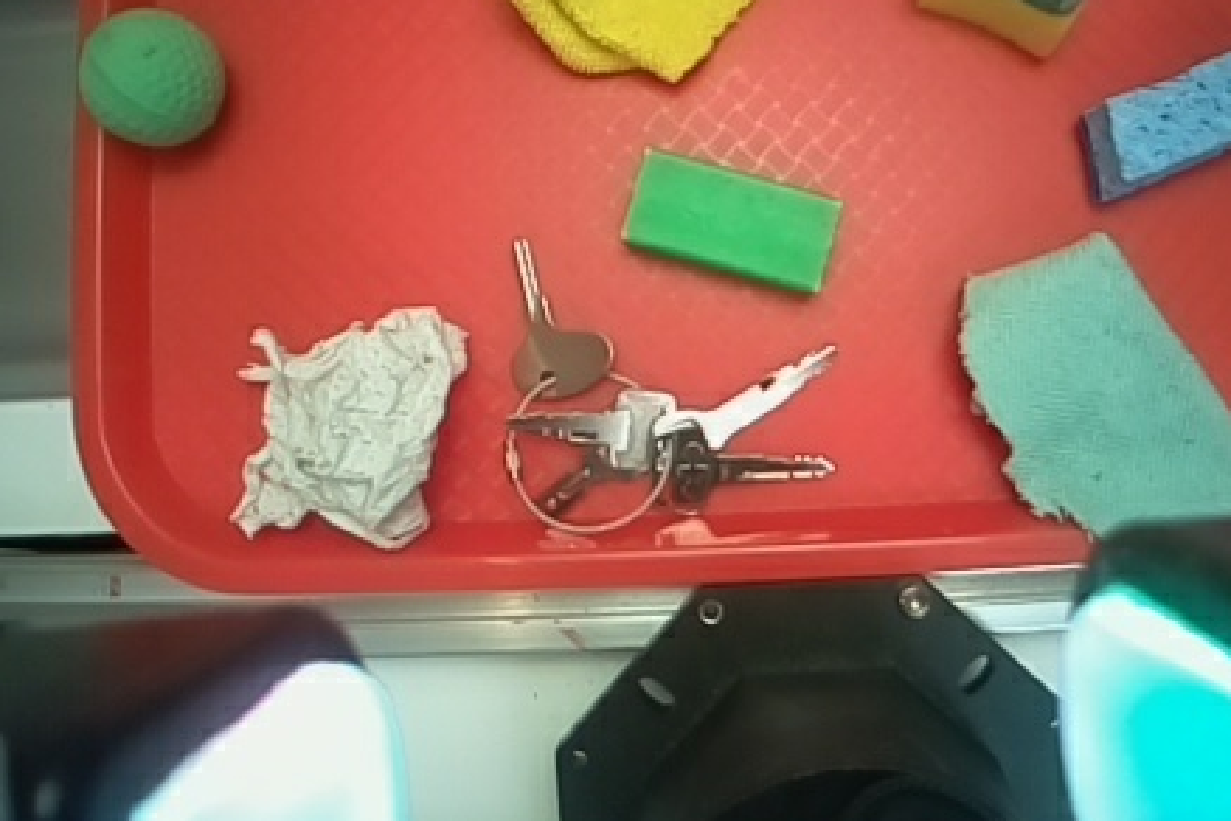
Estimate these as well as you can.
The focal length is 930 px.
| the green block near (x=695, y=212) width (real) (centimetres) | 2.9 |
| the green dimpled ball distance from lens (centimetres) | 25.9 |
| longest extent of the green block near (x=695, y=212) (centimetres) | 6.1 |
